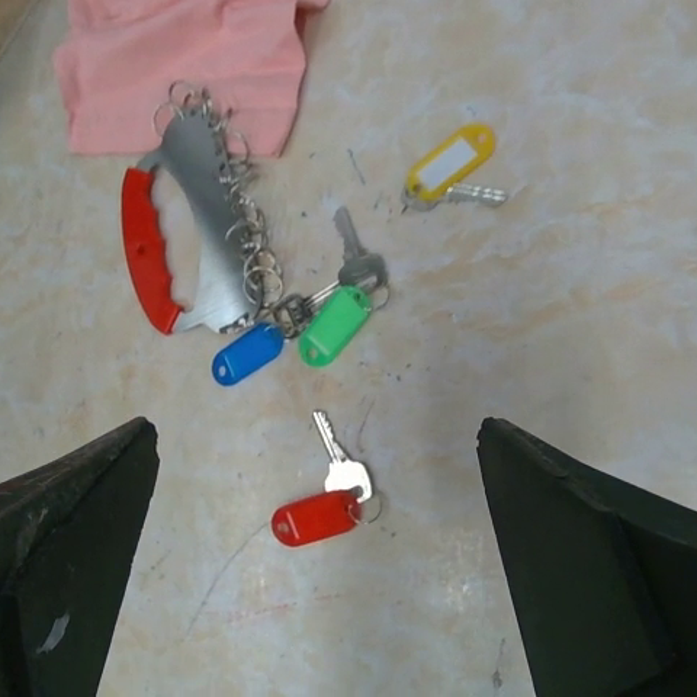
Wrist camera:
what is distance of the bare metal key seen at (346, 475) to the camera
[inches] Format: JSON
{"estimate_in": 11.3}

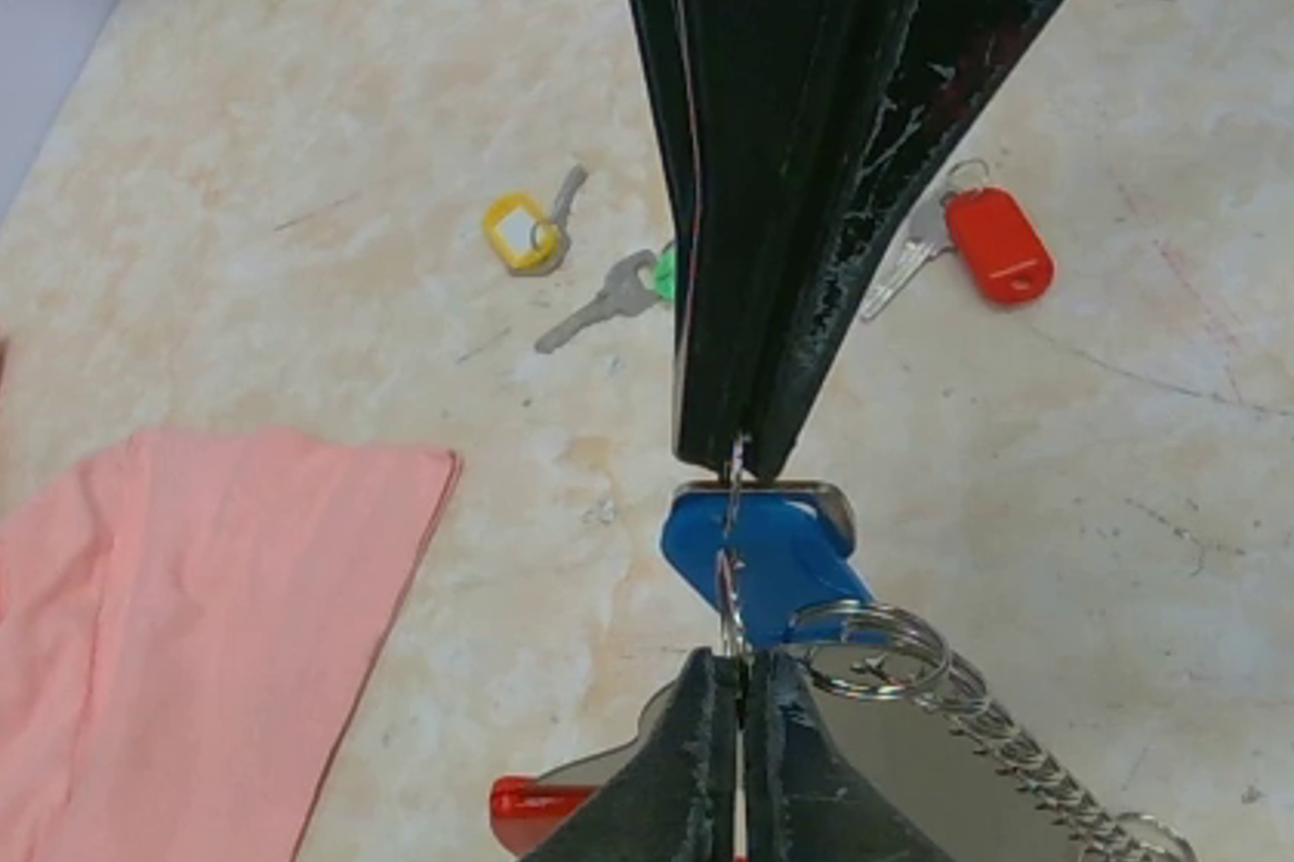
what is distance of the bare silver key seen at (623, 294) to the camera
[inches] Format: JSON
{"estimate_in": 16.5}

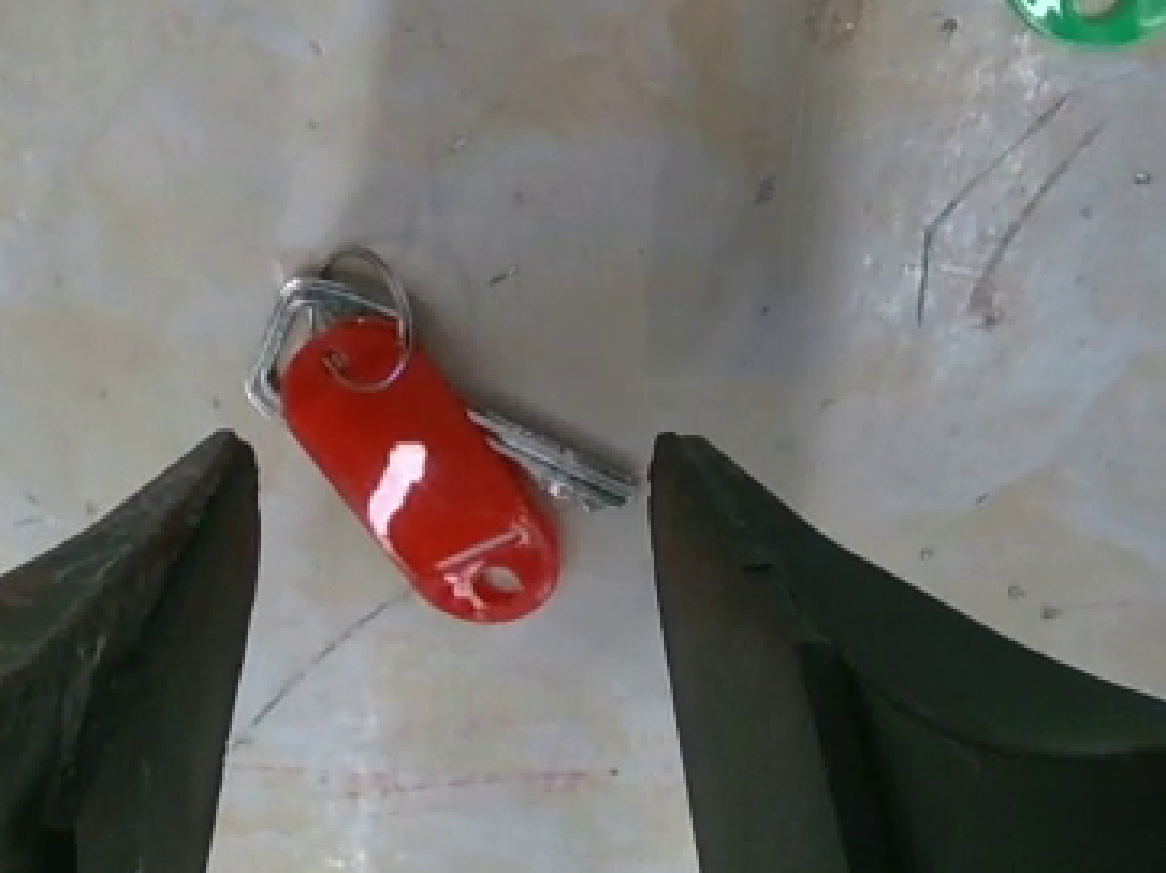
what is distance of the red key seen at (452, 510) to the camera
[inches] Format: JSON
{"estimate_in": 6.4}

